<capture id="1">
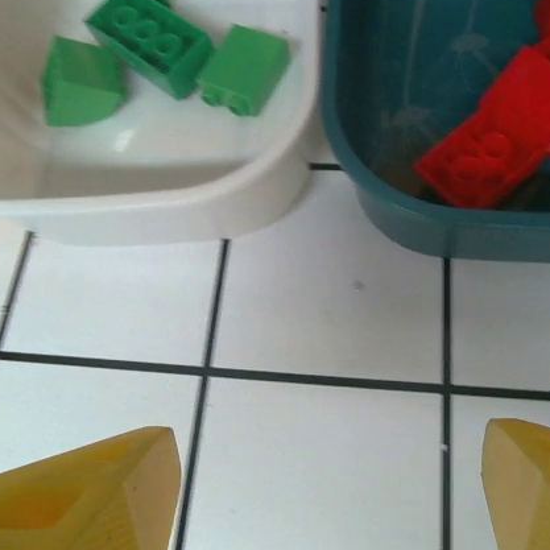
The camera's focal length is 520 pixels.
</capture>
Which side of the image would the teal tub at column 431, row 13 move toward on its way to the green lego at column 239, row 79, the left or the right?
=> left
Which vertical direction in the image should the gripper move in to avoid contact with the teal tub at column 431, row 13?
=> down
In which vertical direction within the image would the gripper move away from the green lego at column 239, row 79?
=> down
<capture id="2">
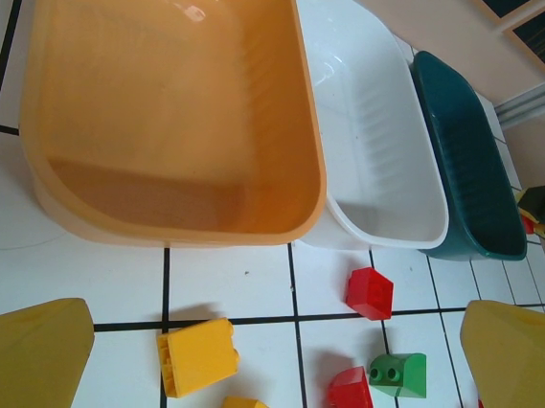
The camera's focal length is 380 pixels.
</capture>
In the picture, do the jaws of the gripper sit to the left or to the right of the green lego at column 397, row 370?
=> left
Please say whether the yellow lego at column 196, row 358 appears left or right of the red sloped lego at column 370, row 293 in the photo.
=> left
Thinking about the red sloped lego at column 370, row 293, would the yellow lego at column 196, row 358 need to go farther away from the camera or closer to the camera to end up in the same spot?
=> farther
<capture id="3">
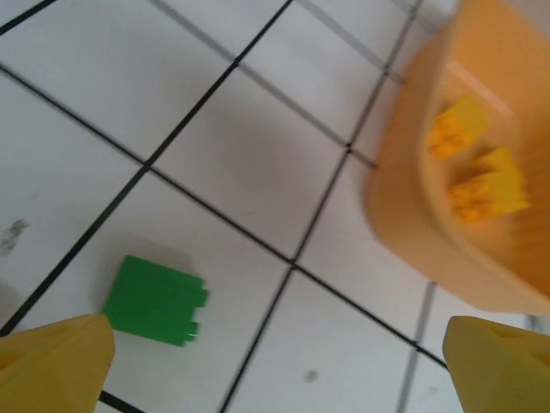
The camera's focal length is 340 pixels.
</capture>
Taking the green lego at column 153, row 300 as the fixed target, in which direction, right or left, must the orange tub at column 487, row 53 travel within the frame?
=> left
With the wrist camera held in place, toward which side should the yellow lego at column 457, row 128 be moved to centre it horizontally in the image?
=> left
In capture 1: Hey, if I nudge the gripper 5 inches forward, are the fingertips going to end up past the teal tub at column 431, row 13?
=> nope
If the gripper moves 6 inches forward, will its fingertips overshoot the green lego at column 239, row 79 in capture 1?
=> nope
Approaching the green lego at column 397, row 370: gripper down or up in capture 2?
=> down
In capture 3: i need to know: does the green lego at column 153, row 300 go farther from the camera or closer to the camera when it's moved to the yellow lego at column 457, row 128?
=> farther
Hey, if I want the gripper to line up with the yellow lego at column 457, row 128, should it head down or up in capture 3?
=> up
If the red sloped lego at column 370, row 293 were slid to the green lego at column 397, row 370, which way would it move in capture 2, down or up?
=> down
